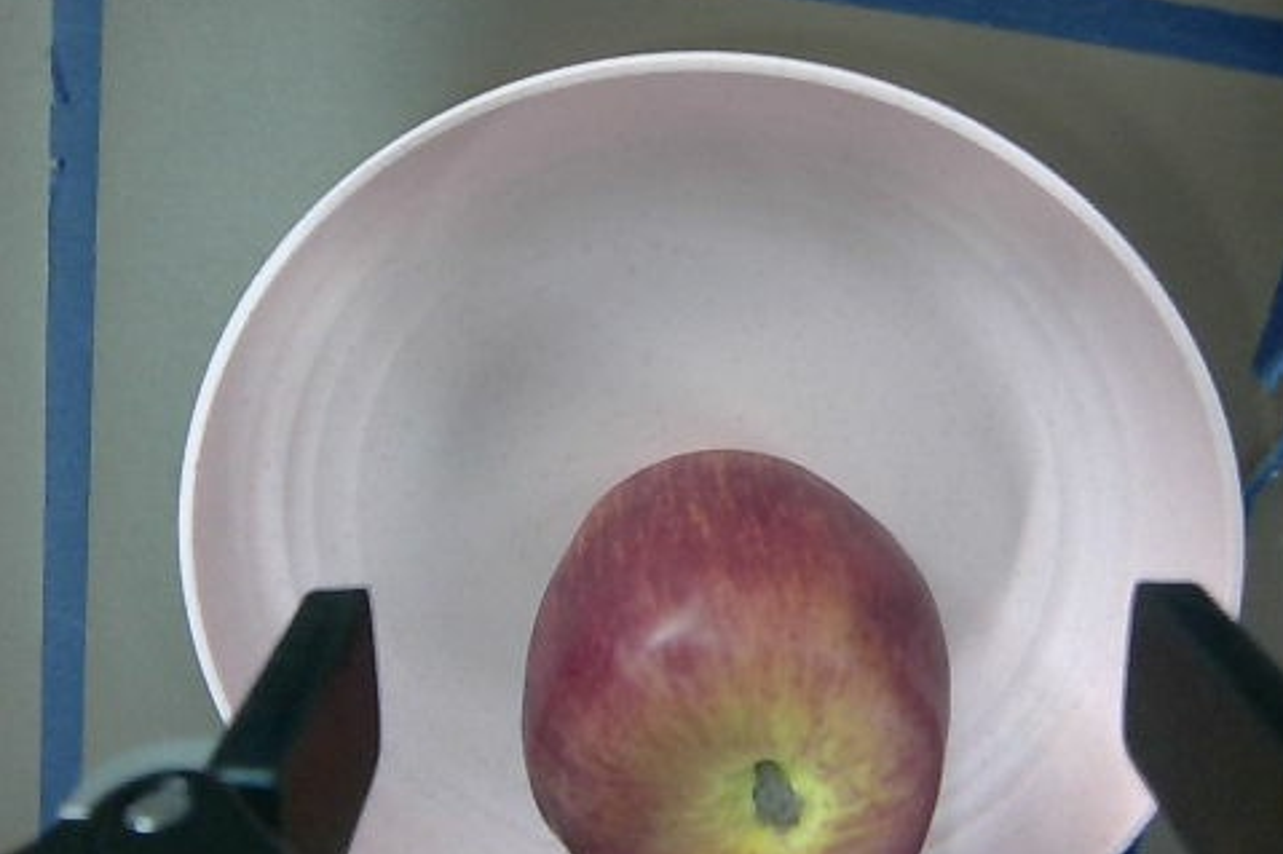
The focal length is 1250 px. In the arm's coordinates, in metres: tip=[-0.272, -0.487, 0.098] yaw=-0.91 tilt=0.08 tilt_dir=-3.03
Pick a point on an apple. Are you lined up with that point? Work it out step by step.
Apple: at (737, 678)
Spot straight below the gripper: (743, 396)
Error right in the image ≈ -0.001 m
Error up in the image ≈ -0.023 m
Image right, in the arm's axes = (cos(yaw), sin(yaw)) = (cos(-0.91), sin(-0.91)) = (0.614, -0.790)
Image up, in the arm's axes = (-sin(yaw), cos(yaw)) = (0.790, 0.614)
Move = error right · image right + error up · image up = -0.001 · (0.614, -0.790) + (-0.023) · (0.790, 0.614) = (-0.019, -0.013) m
New position = tip + move = (-0.272, -0.487) + (-0.019, -0.013) = (-0.291, -0.500) m
Length of the move = √((-0.019)² + (-0.013)²) = 0.023 m
Lined up (within 0.02 m)? 0.023 ≥ 0.02, so no
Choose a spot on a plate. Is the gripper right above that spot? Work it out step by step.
Plate: at (625, 263)
Spot straight below the gripper: (743, 396)
Error right in the image ≈ -0.022 m
Error up in the image ≈ 0.027 m
Image right, in the arm's axes = (cos(yaw), sin(yaw)) = (cos(-0.91), sin(-0.91)) = (0.614, -0.790)
Image up, in the arm's axes = (-sin(yaw), cos(yaw)) = (0.790, 0.614)
Move = error right · image right + error up · image up = -0.022 · (0.614, -0.790) + 0.027 · (0.790, 0.614) = (0.008, 0.034) m
New position = tip + move = (-0.272, -0.487) + (0.008, 0.034) = (-0.264, -0.453) m
Length of the move = √(0.008² + 0.034²) = 0.035 m
Lined up (within 0.02 m)? 0.035 ≥ 0.02, so no
